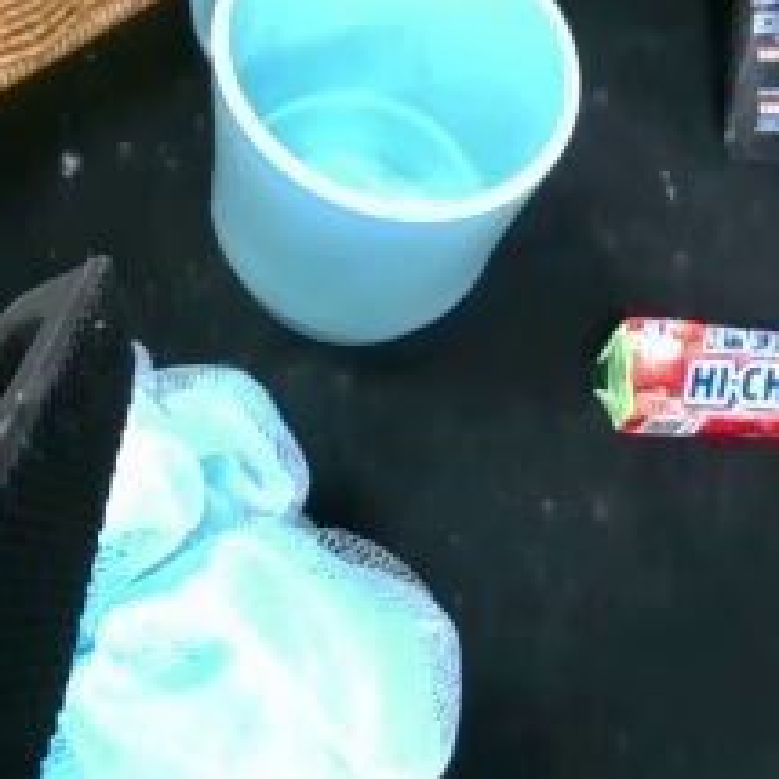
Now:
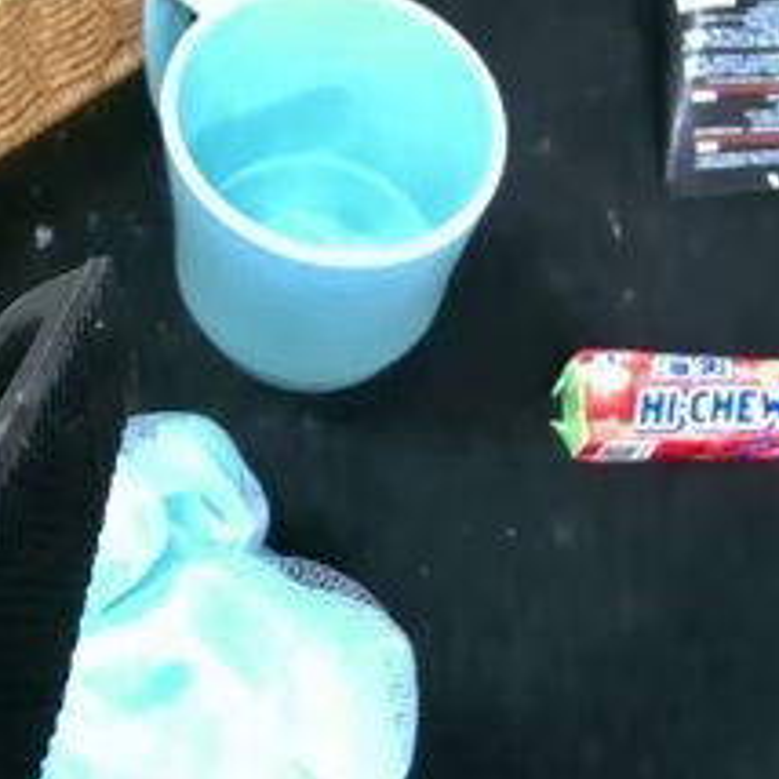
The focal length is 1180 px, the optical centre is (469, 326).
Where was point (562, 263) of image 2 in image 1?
[613, 222]
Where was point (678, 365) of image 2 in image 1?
[732, 339]
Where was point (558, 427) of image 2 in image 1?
[603, 397]
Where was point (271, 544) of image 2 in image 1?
[309, 513]
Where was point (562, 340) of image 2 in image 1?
[610, 303]
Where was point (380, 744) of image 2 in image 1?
[419, 732]
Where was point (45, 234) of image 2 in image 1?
[72, 162]
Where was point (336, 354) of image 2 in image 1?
[377, 308]
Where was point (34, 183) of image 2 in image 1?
[62, 108]
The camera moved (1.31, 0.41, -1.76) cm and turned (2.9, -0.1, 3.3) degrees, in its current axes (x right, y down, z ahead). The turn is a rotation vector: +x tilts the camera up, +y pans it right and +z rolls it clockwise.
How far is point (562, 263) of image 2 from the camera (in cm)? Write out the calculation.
Same point in image 1: (613, 222)
Lens distortion: small
Corrected for the turn = (613, 222) rotated by (-2.9, 0.1, -3.3) degrees = (610, 274)
Shift in x = 610 - 562 = 48 px
Pixels from centre = 610 - 469 = 141 px
Depth = (focal length · move right - pixels from centre · move ahead) / shift = (1180 · 1.31 - 141 · (-1.76)) / 48 = (1545.8 - (-248.16)) / 48 = 1793.96 / 48 = 37.4 cm
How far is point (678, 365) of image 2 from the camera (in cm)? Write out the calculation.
Same point in image 1: (732, 339)
Lens distortion: small
Corrected for the turn = (732, 339) rotated by (-2.9, 0.1, -3.3) degrees = (737, 384)
Shift in x = 737 - 678 = 59 px
Pixels from centre = 737 - 469 = 268 px
Depth = (focal length · move right - pixels from centre · move ahead) / shift = (1180 · 1.31 - 268 · (-1.76)) / 59 = (1545.8 - (-471.68)) / 59 = 2017.48 / 59 = 34.2 cm
